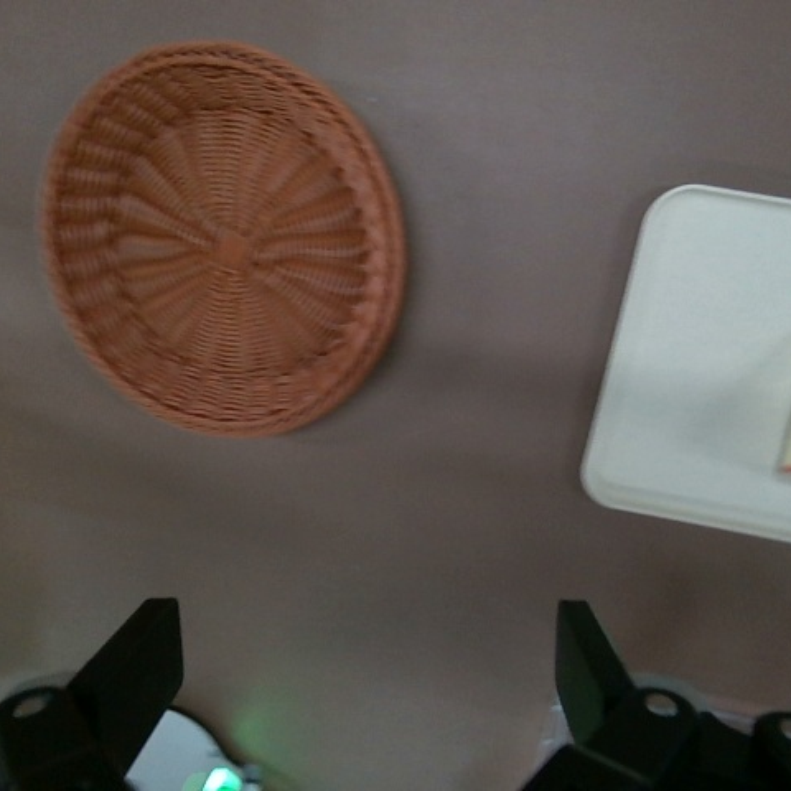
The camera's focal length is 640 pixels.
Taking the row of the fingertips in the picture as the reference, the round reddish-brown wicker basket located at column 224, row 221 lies above it.
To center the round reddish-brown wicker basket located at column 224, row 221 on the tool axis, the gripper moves 14.7 centimeters left and 14.0 centimeters up.
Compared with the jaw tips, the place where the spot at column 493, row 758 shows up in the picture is lower.
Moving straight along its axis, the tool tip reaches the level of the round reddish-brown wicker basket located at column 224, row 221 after 38.8 centimeters.
